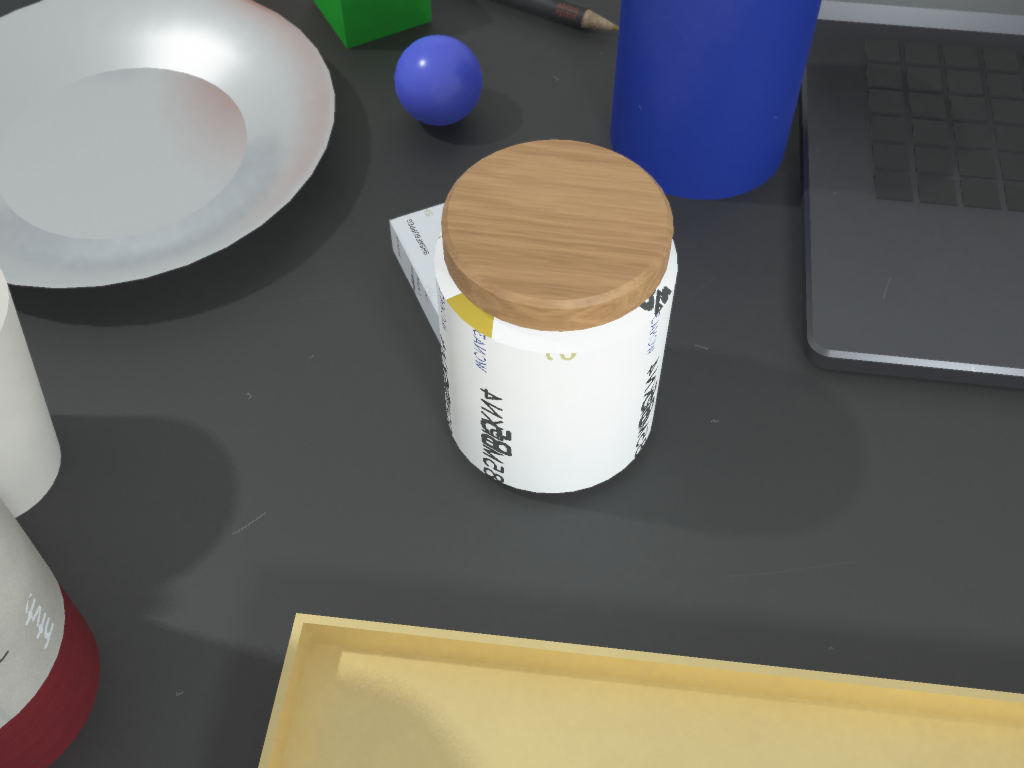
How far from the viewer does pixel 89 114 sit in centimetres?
57.1

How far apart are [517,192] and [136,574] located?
196 mm

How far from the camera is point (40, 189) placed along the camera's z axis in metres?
0.541

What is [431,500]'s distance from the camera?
44.9cm

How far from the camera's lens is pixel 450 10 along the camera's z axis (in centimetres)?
62.4

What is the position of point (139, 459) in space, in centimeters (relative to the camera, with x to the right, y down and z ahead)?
(-14.5, 2.9, 46.0)

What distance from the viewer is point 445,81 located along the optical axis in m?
0.540

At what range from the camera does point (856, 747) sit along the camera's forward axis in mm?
390

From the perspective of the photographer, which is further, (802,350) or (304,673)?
(802,350)

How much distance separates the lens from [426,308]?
0.495 meters

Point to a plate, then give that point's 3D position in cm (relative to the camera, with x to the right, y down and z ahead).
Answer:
[149, 133], at (-17.2, -11.9, 56.3)

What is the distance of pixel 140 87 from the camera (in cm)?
58.2

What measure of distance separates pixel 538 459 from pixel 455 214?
0.096 metres

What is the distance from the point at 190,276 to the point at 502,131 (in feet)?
0.536

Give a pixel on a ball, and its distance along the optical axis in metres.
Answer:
(438, 80), 0.539 metres

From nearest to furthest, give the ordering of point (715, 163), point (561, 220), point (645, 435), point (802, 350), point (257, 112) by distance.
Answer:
point (561, 220) → point (645, 435) → point (802, 350) → point (715, 163) → point (257, 112)

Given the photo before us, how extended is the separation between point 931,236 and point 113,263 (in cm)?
35.0

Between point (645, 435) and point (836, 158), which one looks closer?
point (645, 435)

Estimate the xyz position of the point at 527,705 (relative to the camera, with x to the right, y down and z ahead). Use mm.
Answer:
(5, 108, 399)
